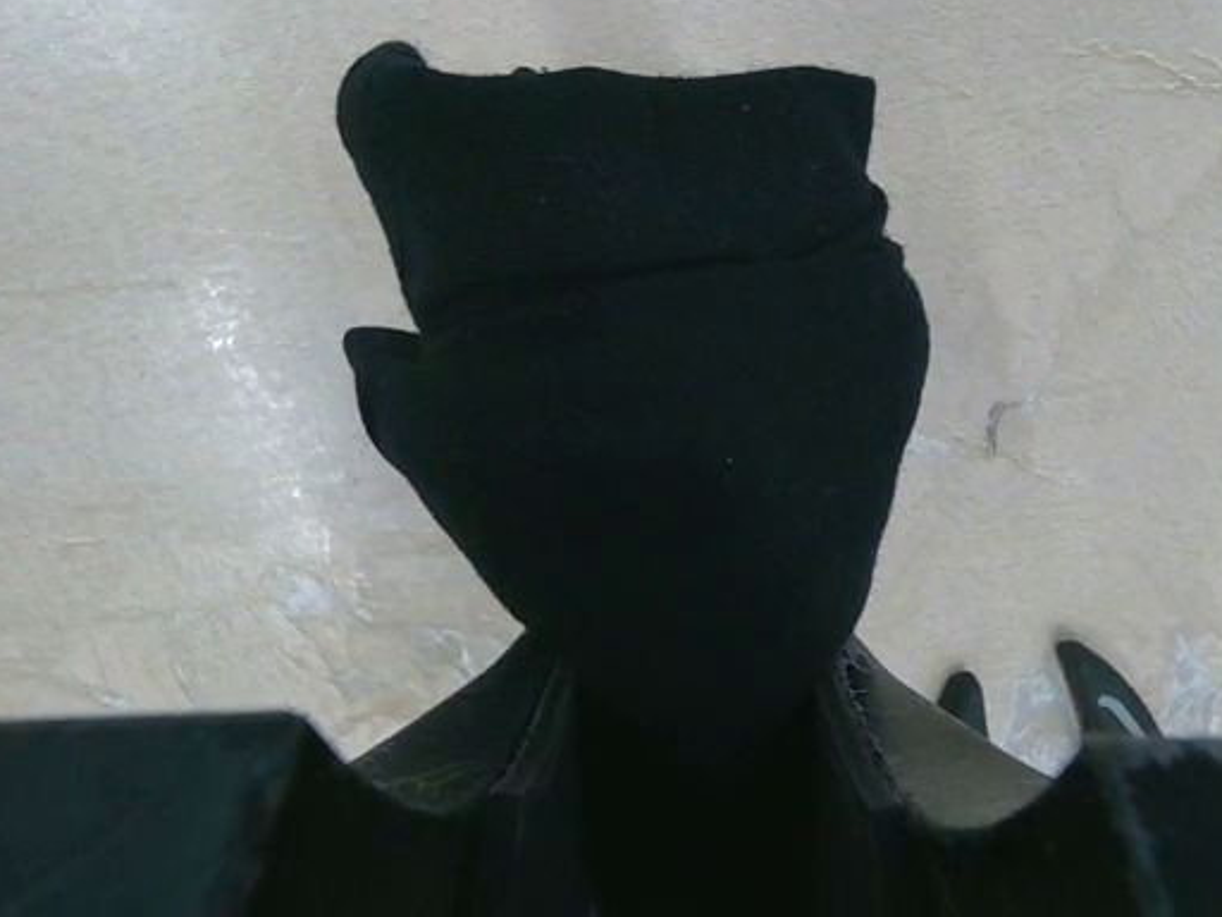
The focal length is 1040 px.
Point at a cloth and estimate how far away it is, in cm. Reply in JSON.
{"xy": [636, 404], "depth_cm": 9.9}
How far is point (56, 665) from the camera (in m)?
0.211
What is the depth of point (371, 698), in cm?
22.1
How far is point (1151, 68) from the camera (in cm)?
21.8
